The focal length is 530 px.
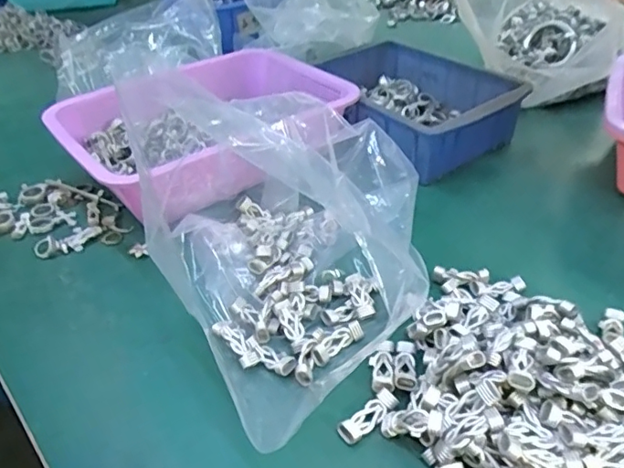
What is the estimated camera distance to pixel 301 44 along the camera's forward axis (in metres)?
0.739

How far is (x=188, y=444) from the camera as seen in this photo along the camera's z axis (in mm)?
342

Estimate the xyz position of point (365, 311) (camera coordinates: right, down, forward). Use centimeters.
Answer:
(4.2, 6.0, 41.4)

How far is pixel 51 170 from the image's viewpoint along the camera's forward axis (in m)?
0.606

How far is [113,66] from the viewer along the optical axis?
2.729 ft

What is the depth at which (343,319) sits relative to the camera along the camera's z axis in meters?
0.421

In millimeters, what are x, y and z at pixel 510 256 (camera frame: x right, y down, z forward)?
(180, 20, 481)

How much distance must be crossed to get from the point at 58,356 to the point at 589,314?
1.364 ft

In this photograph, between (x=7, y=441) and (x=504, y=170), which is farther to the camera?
(x=7, y=441)

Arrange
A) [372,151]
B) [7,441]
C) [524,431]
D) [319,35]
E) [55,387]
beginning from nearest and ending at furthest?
1. [524,431]
2. [55,387]
3. [372,151]
4. [319,35]
5. [7,441]

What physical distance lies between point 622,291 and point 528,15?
502 mm

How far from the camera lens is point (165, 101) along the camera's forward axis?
2.072ft

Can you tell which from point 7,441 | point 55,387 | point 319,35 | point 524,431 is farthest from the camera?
point 7,441

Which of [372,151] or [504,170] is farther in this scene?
[504,170]

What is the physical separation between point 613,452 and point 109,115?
0.573 m

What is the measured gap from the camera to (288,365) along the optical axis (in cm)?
38.3

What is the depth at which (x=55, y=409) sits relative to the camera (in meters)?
0.364

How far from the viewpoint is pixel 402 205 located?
48.0cm

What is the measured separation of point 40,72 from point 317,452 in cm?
84.3

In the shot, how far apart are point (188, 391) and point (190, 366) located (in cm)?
2.2

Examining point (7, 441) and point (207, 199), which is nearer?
point (207, 199)

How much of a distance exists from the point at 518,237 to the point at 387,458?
0.261m

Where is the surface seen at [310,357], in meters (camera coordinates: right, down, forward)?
(-0.001, 0.092, 0.393)
